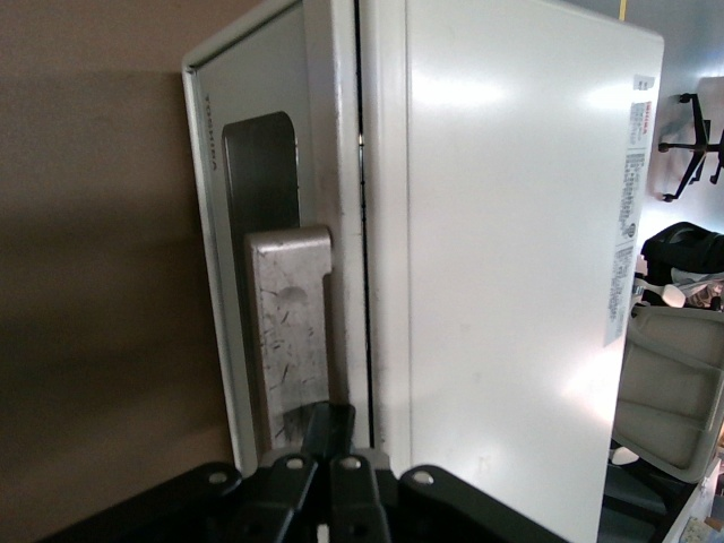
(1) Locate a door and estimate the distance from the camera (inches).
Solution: (x=225, y=225), 9.8 inches
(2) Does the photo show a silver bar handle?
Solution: yes
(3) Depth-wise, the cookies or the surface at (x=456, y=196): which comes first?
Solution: I don't see any cookies in this image.
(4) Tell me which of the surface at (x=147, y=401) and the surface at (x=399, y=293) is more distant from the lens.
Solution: the surface at (x=147, y=401)
